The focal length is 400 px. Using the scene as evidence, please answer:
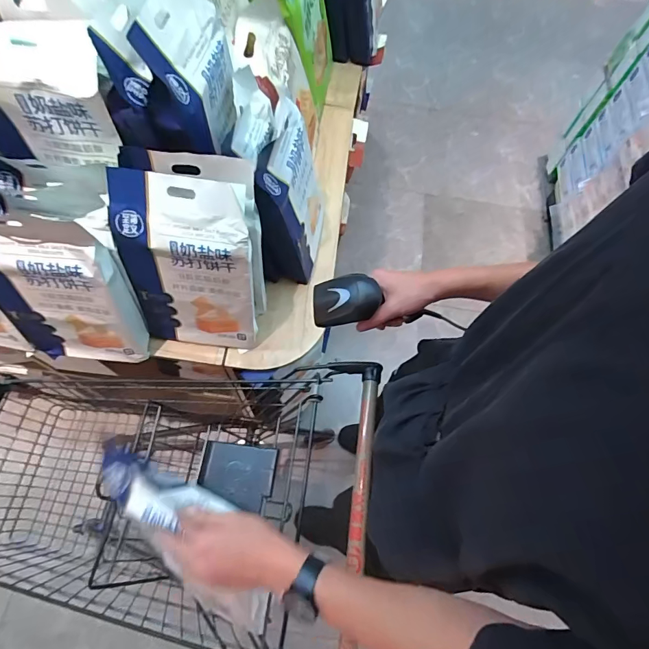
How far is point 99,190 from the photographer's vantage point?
2.101 feet

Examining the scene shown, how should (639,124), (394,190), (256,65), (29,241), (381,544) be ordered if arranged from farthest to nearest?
(394,190) → (639,124) → (256,65) → (29,241) → (381,544)

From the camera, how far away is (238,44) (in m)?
0.789

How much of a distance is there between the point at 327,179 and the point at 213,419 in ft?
2.320

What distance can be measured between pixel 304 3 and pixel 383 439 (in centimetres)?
100.3

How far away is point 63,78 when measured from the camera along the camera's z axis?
0.549 m

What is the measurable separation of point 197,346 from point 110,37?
1.681 feet

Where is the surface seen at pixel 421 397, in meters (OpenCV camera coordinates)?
(0.117, 0.088, 0.488)

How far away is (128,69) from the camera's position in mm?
539

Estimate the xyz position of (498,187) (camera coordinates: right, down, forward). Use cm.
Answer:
(90.0, -70.9, 209.3)

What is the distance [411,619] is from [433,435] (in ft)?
0.557

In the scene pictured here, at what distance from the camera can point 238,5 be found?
2.598 ft

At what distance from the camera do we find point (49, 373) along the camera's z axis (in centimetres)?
111.8

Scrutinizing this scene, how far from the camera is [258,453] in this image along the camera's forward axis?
2.682 ft

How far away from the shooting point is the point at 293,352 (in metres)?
0.835

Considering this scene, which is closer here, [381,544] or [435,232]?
[381,544]

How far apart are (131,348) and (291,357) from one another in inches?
12.08

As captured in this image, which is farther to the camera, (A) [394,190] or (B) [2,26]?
(A) [394,190]

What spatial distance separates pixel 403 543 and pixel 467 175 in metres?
2.003

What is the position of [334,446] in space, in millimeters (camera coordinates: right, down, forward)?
(35, 428, 1412)

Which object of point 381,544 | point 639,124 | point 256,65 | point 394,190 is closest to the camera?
point 381,544

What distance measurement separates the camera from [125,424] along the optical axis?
1028mm

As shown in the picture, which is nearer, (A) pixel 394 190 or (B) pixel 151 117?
(B) pixel 151 117
